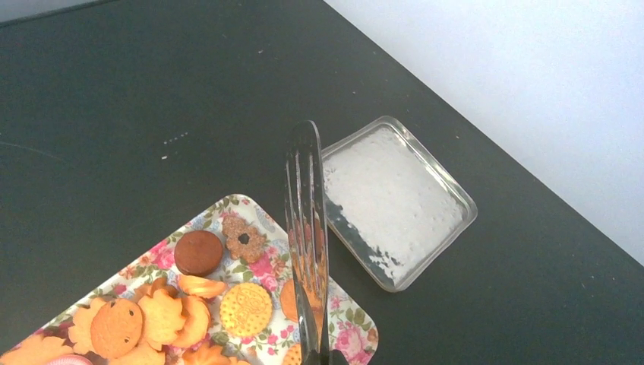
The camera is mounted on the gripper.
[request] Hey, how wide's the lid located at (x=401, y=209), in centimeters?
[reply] 18.7
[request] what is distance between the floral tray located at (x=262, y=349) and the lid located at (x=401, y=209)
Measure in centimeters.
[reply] 22.2
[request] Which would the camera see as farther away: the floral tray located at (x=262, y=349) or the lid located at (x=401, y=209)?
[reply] lid
